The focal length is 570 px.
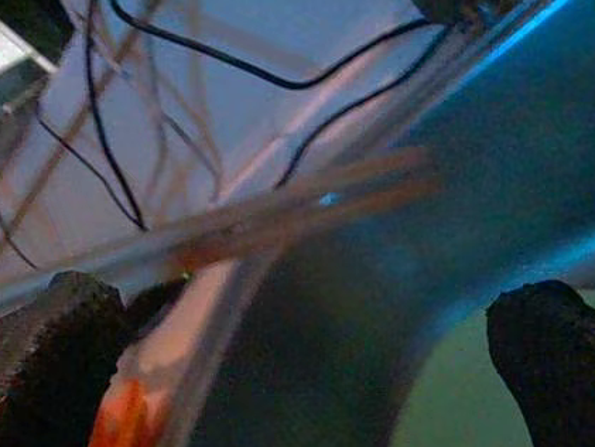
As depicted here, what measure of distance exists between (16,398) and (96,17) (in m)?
0.469

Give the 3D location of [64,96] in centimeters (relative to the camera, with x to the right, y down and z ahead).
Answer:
(-22.1, -12.0, 52.3)

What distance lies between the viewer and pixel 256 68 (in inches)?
19.01

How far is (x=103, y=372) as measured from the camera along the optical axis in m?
0.087

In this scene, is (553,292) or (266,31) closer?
(553,292)

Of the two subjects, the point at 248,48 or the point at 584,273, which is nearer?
the point at 584,273

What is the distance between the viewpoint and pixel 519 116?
14.16 inches

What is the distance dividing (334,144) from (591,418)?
43.0cm

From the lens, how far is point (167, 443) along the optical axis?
331mm

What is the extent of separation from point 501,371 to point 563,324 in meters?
0.022

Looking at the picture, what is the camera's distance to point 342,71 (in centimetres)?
46.9

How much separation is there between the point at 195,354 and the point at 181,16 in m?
0.283

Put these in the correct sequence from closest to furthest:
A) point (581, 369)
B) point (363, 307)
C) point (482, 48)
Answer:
1. point (581, 369)
2. point (482, 48)
3. point (363, 307)

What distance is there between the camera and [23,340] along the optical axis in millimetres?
71

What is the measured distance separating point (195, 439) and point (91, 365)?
27.2 cm

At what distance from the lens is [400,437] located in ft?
1.289

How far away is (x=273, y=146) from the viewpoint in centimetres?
53.1

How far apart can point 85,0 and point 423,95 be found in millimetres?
293

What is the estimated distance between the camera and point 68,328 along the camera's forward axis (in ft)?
0.254

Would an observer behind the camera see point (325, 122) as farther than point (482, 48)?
Yes

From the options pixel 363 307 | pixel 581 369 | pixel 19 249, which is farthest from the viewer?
pixel 19 249

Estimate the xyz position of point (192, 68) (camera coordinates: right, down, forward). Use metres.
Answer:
(-0.095, -0.140, 0.507)

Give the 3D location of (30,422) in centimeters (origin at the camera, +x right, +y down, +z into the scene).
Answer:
(-3.2, 2.4, 6.5)
